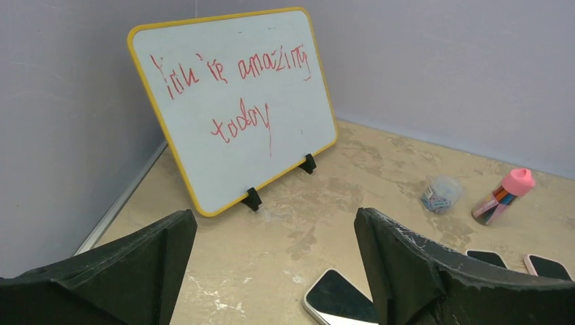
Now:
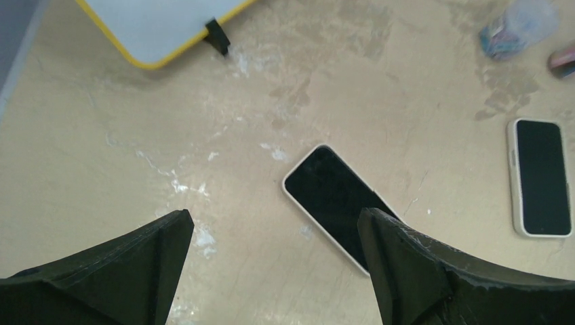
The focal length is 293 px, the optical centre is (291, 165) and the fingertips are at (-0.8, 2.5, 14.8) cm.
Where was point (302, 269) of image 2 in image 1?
out of view
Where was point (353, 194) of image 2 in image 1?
[361, 307]
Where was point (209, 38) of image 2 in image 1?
[247, 199]
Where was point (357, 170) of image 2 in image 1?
[359, 290]
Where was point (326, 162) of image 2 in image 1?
[335, 282]
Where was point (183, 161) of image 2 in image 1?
[224, 284]
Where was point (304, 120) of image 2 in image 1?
[314, 253]
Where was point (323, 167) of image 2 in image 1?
[334, 286]
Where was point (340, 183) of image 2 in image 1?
[348, 298]
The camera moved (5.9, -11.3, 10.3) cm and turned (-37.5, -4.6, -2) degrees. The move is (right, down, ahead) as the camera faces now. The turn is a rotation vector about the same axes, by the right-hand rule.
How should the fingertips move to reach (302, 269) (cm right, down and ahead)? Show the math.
Match in image 1: out of view, so can't triangulate
Estimated depth ≈ 31.8 cm
Right of the camera = (x - centre x) * depth / focal length = (302 - 291) * 31.8 / 293 = 1.2 cm
Down from the camera = (y - centre y) * depth / focal length = (269 - 165) * 31.8 / 293 = 11.3 cm
From the fingertips = (right, down, depth) - fingertips = (1.2, 11.3, 31.8) - (-0.8, 2.5, 14.8) = (2.0, 8.8, 17.0) cm
Would closing now pinch that exact spot? no
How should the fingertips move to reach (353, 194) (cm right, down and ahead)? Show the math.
Match in image 1: (361, 307)
Lens distortion: small
With the camera's turn undone = (361, 307) rotated by (37.5, 4.6, 2) degrees = (379, 108)
Shift in y = 108 - 194 = -86 px
Pixels from centre = 108 - 165 = -57 px
Depth = (focal length * move down - pixels from centre * move ahead) / shift = (293 * (-11.3) - (-57) * 10.3) / (-86) = (-3310.9 - (-587.1)) / (-86) = -2723.8 / (-86) = 31.7 cm
Right of the camera = (x - centre x) * depth / focal length = (353 - 291) * 31.7 / 293 = 6.7 cm
Down from the camera = (y - centre y) * depth / focal length = (194 - 165) * 31.7 / 293 = 3.1 cm
From the fingertips = (right, down, depth) - fingertips = (6.7, 3.1, 31.7) - (-0.8, 2.5, 14.8) = (7.5, 0.6, 16.9) cm
Would closing now pinch that exact spot? no
